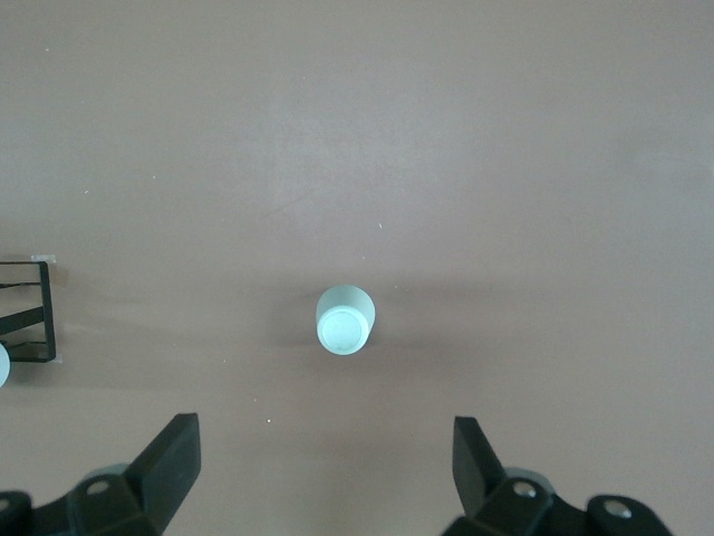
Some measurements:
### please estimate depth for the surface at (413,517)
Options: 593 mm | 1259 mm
593 mm

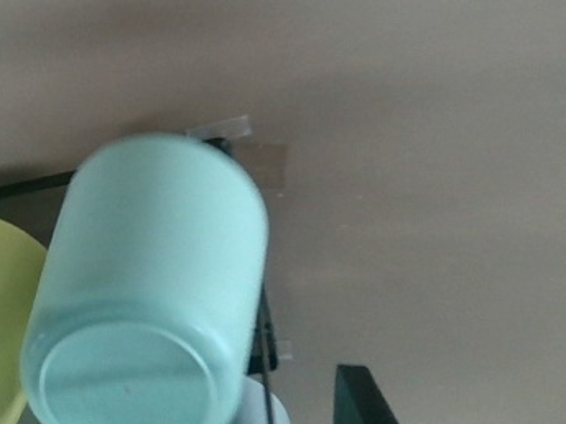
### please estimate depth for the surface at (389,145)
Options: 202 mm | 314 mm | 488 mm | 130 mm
314 mm

